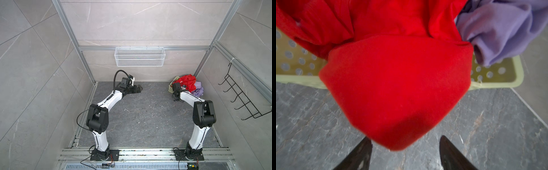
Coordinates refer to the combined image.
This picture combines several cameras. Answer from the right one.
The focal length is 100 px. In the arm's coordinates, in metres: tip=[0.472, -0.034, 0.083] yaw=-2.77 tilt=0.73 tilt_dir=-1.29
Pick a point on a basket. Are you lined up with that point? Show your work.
Basket: at (494, 84)
Where the gripper would land if lowered straight down: (402, 127)
Error right in the picture ≈ 0.099 m
Error up in the picture ≈ 0.051 m
Picture right, in the arm's axes = (cos(yaw), sin(yaw)) = (cos(-2.77), sin(-2.77)) = (-0.932, -0.363)
Picture up, in the arm's axes = (-sin(yaw), cos(yaw)) = (0.363, -0.932)
Move = error right × picture right + error up × picture up = 0.099 × (-0.932, -0.363) + 0.051 × (0.363, -0.932) = (-0.074, -0.083) m
Target = tip + move = (0.472, -0.034) + (-0.074, -0.083) = (0.398, -0.117) m
Distance to move = √((-0.074)² + (-0.083)²) = 0.111 m
Lined up (within 0.02 m)? 0.111 ≥ 0.02, so no
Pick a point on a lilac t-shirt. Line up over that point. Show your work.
Lilac t-shirt: at (497, 32)
Where the gripper would land if lowered straight down: (402, 127)
Error right in the picture ≈ 0.089 m
Error up in the picture ≈ 0.095 m
Picture right, in the arm's axes = (cos(yaw), sin(yaw)) = (cos(-2.77), sin(-2.77)) = (-0.932, -0.363)
Picture up, in the arm's axes = (-sin(yaw), cos(yaw)) = (0.363, -0.932)
Move = error right × picture right + error up × picture up = 0.089 × (-0.932, -0.363) + 0.095 × (0.363, -0.932) = (-0.048, -0.121) m
Target = tip + move = (0.472, -0.034) + (-0.048, -0.121) = (0.424, -0.155) m
Distance to move = √((-0.048)² + (-0.121)²) = 0.130 m
Already lined up (within 0.02 m)? 0.130 ≥ 0.02, so no
